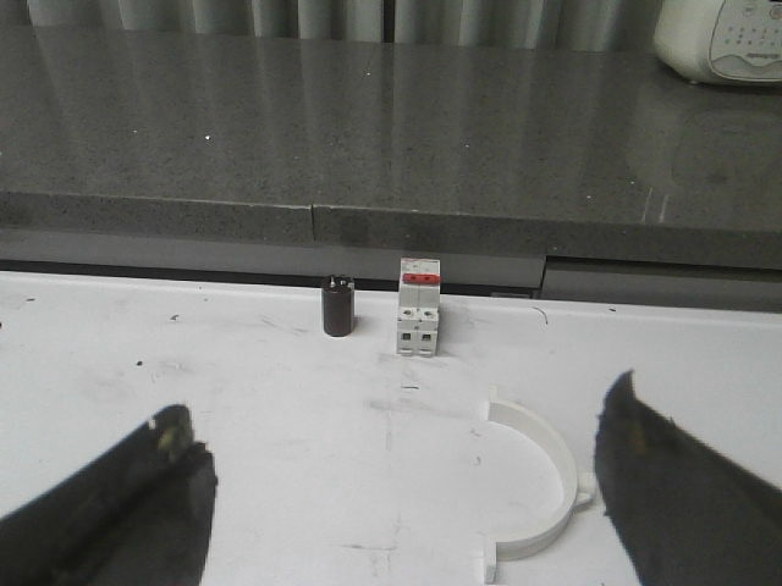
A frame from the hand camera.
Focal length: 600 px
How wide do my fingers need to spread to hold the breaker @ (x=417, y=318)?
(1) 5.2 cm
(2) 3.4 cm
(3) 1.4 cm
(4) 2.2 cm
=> (2) 3.4 cm
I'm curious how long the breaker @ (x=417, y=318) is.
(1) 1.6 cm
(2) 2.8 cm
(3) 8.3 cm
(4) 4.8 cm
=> (3) 8.3 cm
